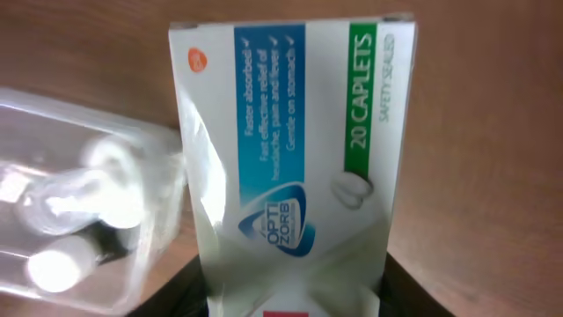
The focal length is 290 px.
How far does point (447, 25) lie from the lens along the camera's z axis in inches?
9.93

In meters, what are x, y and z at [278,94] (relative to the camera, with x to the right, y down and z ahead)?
(0.000, -0.013, 0.059)

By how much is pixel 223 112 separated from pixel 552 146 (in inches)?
13.19

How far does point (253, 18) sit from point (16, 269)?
14.38 inches

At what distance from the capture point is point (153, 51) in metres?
0.266

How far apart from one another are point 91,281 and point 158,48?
0.257 m

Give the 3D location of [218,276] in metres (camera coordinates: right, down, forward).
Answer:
(-0.016, 0.031, 0.073)

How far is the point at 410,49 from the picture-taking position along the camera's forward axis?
0.182 ft

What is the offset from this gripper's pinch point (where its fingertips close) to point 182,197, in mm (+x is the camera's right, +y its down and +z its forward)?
(-96, 5, 190)

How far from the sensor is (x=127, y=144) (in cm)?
18.1

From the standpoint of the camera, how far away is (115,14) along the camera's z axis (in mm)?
263

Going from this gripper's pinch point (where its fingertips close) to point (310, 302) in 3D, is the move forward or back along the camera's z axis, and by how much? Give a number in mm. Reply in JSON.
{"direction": "back", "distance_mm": 23}

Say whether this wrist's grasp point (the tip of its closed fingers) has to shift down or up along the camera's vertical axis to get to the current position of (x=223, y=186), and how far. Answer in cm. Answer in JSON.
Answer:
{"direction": "up", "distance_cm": 2.8}

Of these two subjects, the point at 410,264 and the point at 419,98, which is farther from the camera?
the point at 410,264

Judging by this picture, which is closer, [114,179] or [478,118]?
[114,179]

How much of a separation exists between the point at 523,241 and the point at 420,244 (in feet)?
0.328

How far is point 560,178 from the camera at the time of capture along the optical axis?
268mm

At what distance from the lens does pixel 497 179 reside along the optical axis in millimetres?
270

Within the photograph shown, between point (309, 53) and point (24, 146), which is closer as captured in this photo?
point (309, 53)

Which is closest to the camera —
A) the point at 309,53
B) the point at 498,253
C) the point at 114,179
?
the point at 309,53

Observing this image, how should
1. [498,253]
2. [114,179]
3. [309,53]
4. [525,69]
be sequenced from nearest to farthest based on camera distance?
[309,53] → [114,179] → [525,69] → [498,253]

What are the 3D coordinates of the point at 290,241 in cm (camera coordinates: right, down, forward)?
(0.3, 2.0, 6.7)

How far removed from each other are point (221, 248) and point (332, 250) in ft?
0.089

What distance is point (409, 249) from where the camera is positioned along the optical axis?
0.285m

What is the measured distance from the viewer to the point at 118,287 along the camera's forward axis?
30.7cm

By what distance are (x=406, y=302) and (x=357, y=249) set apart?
1.6 cm

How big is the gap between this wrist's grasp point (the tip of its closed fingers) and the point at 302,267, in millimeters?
27
